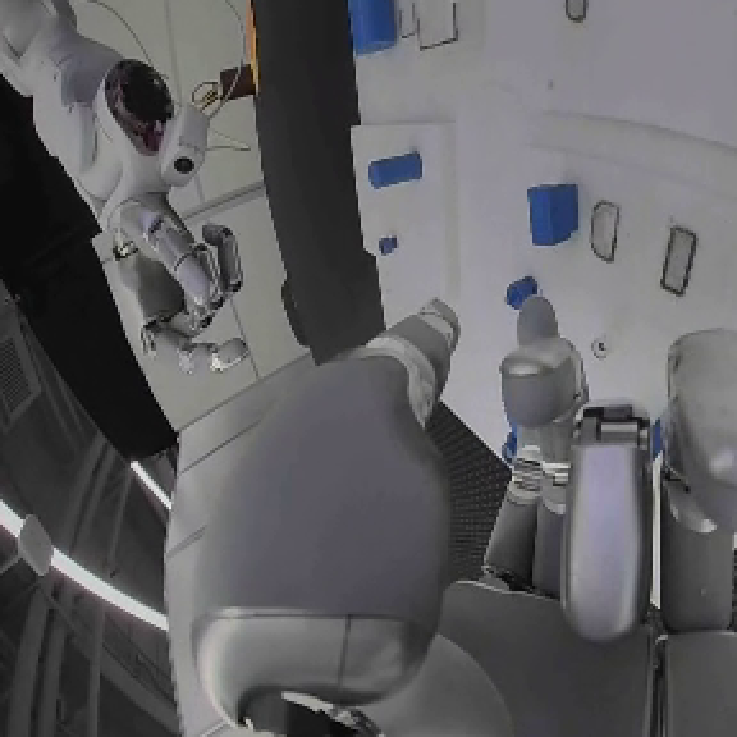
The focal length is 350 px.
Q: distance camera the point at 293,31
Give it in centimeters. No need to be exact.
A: ~47 centimeters
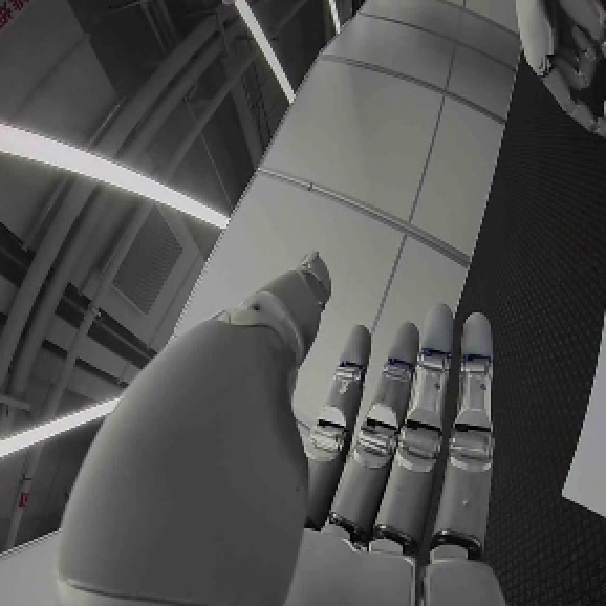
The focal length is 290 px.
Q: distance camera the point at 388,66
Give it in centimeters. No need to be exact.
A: ~156 centimeters
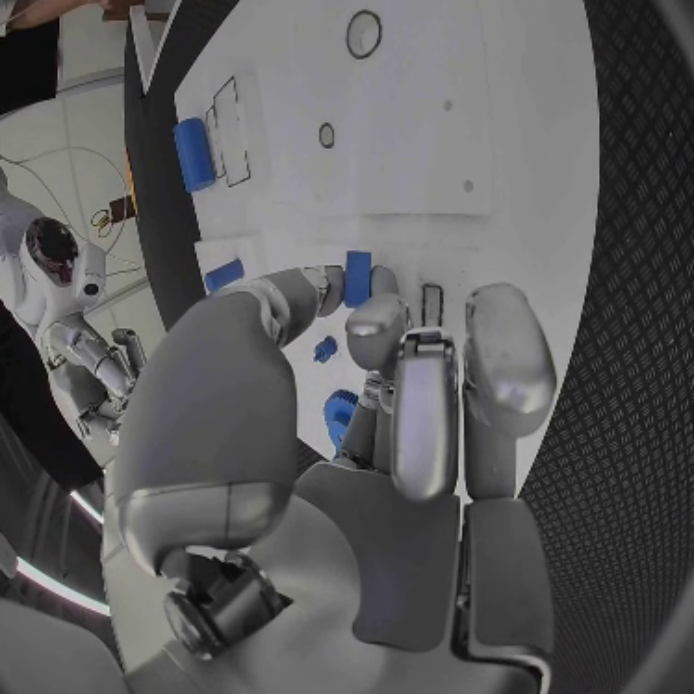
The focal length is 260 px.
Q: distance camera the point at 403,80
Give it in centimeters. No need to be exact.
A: ~9 centimeters
